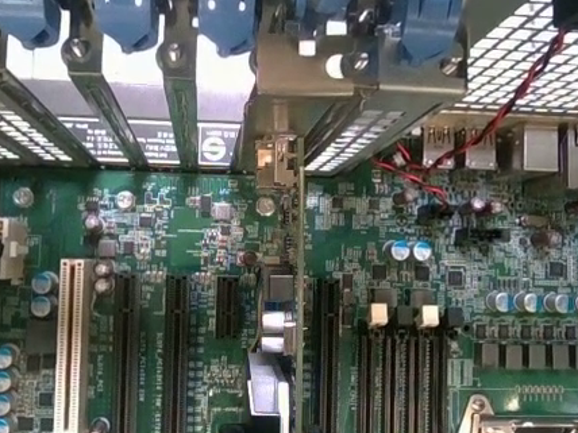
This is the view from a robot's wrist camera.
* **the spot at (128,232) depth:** 215 millimetres
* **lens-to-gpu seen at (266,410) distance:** 120 millimetres
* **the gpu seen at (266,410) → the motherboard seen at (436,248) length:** 138 millimetres
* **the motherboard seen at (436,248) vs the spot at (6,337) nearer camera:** the spot at (6,337)
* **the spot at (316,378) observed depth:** 220 millimetres
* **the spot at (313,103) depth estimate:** 128 millimetres
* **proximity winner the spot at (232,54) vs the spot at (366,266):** the spot at (232,54)
